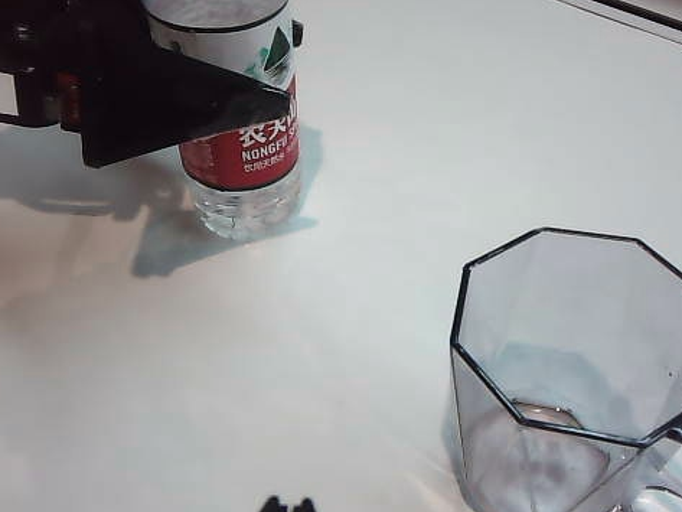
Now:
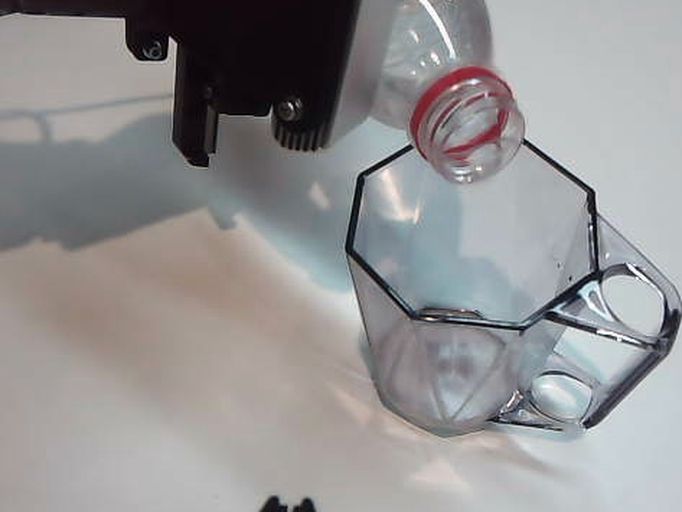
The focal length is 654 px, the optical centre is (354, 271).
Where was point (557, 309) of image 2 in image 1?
[678, 428]
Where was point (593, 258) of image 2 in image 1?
out of view
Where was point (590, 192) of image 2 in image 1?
out of view
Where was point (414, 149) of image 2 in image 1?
[521, 242]
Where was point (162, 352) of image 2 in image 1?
[241, 424]
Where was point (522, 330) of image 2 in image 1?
[641, 449]
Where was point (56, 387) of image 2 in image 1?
[137, 450]
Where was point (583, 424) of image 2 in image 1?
out of view
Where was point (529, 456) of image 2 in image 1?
out of view
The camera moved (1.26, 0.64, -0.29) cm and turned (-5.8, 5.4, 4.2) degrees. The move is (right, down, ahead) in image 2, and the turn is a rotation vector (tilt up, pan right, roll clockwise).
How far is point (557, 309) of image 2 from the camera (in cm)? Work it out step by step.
In image 1: (678, 428)
Lens distortion: small
With the camera's turn undone = (678, 428) rotated by (5.8, -5.4, -4.2) degrees = (607, 334)
Shift in x = 607 − 557 = 50 px
Pixels from centre = 607 − 354 = 253 px
Depth = (focal length × move right − pixels from centre × move ahead) / shift = (654 × 1.26 − 253 × (-0.29)) / 50 = (824.04 − (-73.37)) / 50 = 897.41 / 50 = 17.9 cm
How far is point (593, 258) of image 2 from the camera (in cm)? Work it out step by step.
In image 1: out of view, so can't triangulate
Estimated depth ≈ 19.8 cm
